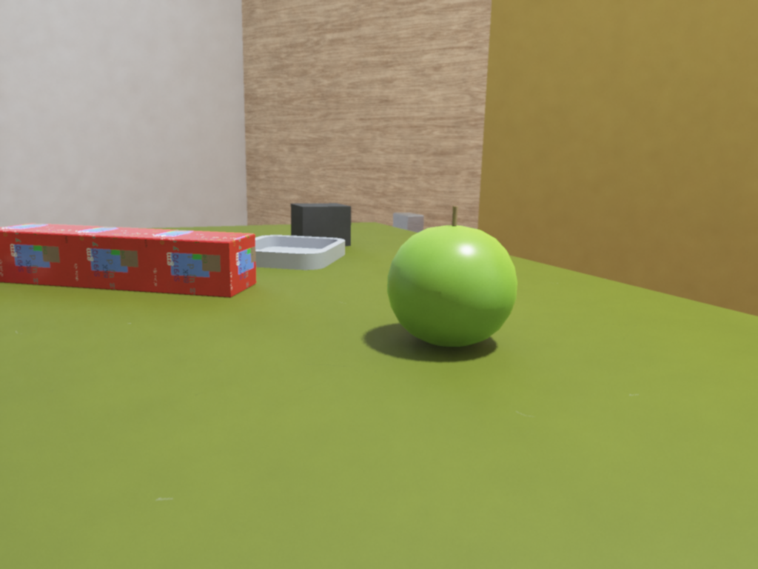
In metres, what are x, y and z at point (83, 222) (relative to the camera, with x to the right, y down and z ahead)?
(-1.445, -0.302, 2.741)

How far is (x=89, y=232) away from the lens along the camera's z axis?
0.394 m

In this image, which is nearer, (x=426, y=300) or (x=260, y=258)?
(x=426, y=300)

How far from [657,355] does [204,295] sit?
275mm

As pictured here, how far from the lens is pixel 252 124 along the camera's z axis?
3.532m

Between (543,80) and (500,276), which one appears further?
(543,80)

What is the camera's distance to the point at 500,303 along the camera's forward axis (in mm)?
261

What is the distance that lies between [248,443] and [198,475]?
0.072 feet

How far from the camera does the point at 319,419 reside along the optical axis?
20.1 centimetres

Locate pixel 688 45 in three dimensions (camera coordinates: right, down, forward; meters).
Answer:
(0.330, -0.255, 0.599)

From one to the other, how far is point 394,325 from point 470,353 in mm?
58

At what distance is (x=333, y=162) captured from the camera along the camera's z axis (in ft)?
10.706

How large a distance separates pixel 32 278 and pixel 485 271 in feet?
1.061

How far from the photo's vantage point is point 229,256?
0.367 metres

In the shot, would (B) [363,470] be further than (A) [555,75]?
No

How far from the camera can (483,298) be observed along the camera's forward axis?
0.840ft

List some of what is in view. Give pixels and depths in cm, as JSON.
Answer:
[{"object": "tray", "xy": [297, 258], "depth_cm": 47.2}, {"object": "box", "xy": [128, 258], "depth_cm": 37.9}]

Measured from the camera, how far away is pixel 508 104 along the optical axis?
2.841 feet
